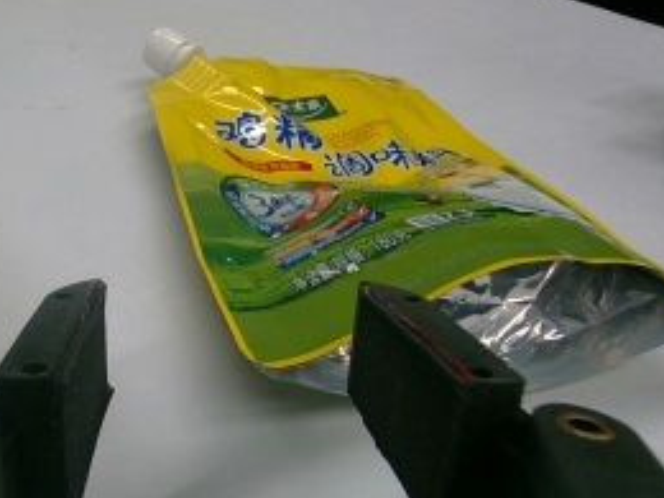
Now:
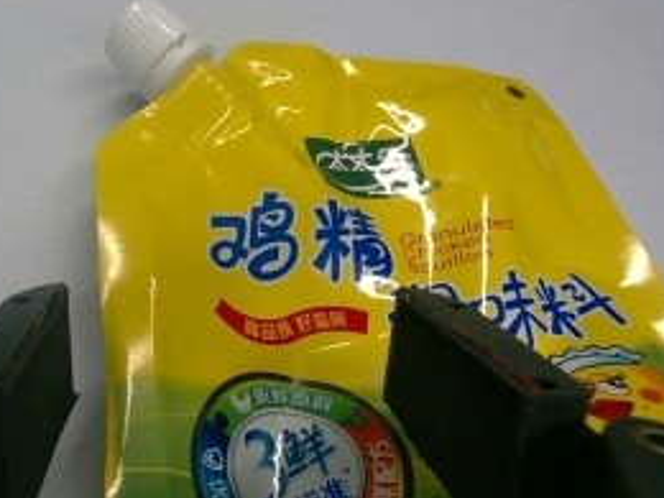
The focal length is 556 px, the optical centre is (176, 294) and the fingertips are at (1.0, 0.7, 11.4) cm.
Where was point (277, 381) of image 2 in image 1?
[263, 182]
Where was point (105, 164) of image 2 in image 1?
[152, 98]
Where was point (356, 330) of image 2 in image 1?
[305, 170]
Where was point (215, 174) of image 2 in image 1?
[214, 105]
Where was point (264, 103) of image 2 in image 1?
[238, 80]
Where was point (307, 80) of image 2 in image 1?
[261, 73]
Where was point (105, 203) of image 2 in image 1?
[155, 112]
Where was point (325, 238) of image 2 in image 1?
[280, 129]
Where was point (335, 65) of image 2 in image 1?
[277, 68]
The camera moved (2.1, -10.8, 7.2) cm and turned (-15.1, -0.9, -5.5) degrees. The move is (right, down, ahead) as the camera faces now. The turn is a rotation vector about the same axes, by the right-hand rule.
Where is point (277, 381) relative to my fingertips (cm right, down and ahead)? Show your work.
Match in image 1: (263, 182)
Lens distortion: small
Corrected for the turn = (263, 182) rotated by (15.1, 0.9, 5.5) degrees = (299, 27)
Parallax in y = 27 − 381 = -354 px
Pixels from centre = 27 − 294 = -267 px
Depth = (focal length × move down − pixels from centre × move ahead) ÷ parallax = (556 × (-10.8) − (-267) × 7.2) ÷ (-354) = (-6004.8 − (-1922.4)) ÷ (-354) = -4082.4 ÷ (-354) = 11.5 cm
Right of the camera = (x − centre x) × depth ÷ focal length = (277 − 176) × 11.5 ÷ 556 = 2.1 cm
Down from the camera = (y − centre y) × depth ÷ focal length = (381 − 294) × 11.5 ÷ 556 = 1.8 cm
From the fingertips = (right, down, depth) − fingertips = (2.1, 1.8, 11.5) − (1.0, 0.7, 11.4) = (1.1, 1.1, 0.1) cm
Between the fingers? maybe
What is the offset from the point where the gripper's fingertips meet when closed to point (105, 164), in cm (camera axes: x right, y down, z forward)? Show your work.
Match in image 1: (152, 98)
Lens distortion: small
Corrected for the turn = (152, 98) rotated by (15.1, 0.9, 5.5) degrees = (187, -89)
Parallax in y = -89 − 164 = -253 px
Pixels from centre = -89 − 294 = -383 px
Depth = (focal length × move down − pixels from centre × move ahead) ÷ parallax = (556 × (-10.8) − (-383) × 7.2) ÷ (-253) = (-6004.8 − (-2757.6)) ÷ (-253) = -3247.2 ÷ (-253) = 12.8 cm
Right of the camera = (x − centre x) × depth ÷ focal length = (105 − 176) × 12.8 ÷ 556 = -1.6 cm
Down from the camera = (y − centre y) × depth ÷ focal length = (164 − 294) × 12.8 ÷ 556 = -3.0 cm
From the fingertips = (right, down, depth) − fingertips = (-1.6, -3.0, 12.8) − (1.0, 0.7, 11.4) = (-2.6, -3.7, 1.4) cm
Between the fingers? no
